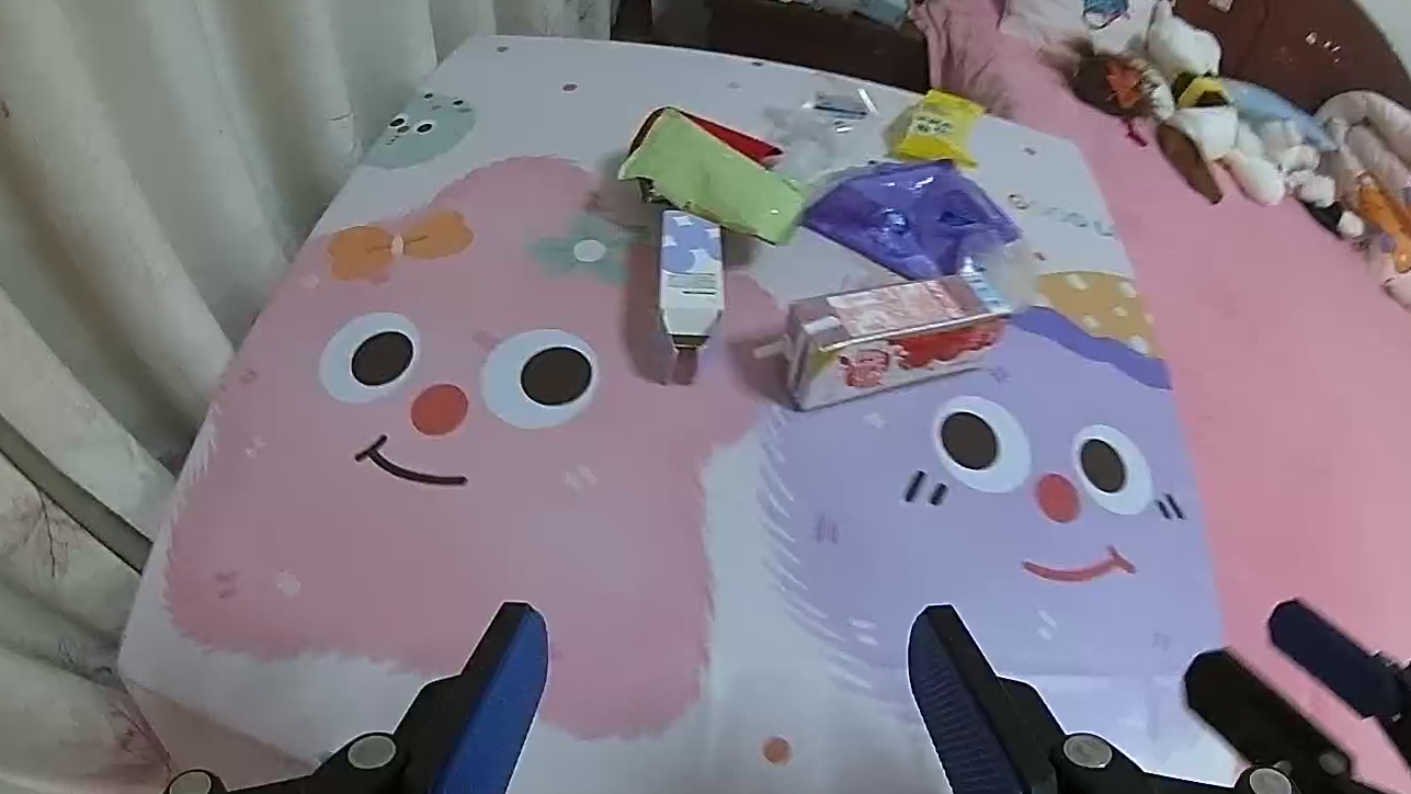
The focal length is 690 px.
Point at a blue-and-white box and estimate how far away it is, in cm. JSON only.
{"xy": [690, 265], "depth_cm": 40.2}
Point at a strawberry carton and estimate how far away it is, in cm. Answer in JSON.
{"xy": [890, 342], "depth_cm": 37.6}
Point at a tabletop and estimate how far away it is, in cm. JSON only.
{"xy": [501, 578], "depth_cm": 33.3}
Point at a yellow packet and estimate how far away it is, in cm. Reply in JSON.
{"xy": [936, 126], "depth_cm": 53.8}
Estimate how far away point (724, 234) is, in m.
0.47
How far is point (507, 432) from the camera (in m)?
0.38
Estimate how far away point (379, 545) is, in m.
0.33
